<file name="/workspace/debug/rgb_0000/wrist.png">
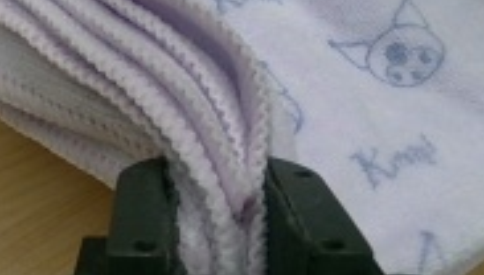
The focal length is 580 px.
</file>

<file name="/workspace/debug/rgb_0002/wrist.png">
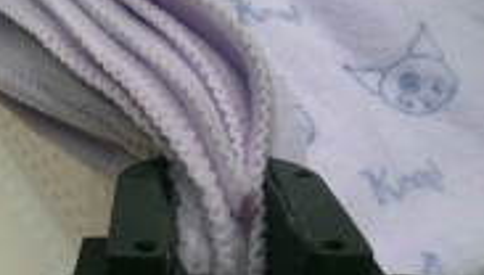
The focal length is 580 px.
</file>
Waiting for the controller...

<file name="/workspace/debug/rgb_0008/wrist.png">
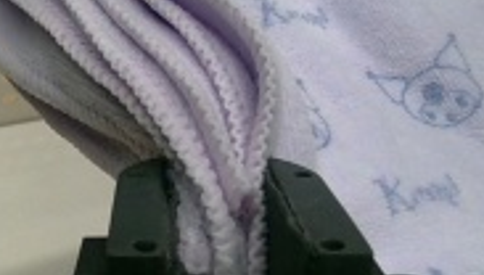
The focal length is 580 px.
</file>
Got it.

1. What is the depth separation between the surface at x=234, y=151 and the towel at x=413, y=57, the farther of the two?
2.9 inches.
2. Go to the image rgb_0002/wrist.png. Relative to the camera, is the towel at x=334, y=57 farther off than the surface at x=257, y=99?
Yes.
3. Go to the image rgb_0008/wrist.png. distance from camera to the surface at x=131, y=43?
4.1 inches.
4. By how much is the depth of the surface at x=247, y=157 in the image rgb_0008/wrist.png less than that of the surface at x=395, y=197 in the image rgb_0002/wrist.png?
1.7 inches.
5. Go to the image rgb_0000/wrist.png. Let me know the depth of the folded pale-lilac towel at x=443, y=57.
7.0 inches.
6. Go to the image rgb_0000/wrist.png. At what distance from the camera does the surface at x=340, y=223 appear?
3.3 inches.
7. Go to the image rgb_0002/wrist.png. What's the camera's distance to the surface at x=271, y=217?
3.7 inches.
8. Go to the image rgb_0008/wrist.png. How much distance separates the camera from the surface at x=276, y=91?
4.3 inches.
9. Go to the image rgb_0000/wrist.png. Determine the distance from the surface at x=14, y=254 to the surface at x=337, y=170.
3.6 inches.
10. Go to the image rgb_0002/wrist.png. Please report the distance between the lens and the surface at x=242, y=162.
4.0 inches.
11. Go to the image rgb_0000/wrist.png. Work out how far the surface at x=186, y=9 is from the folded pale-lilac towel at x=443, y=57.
3.8 inches.
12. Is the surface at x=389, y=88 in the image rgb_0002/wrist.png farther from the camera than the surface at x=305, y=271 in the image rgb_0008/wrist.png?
Yes.
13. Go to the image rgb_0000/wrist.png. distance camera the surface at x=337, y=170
5.4 inches.
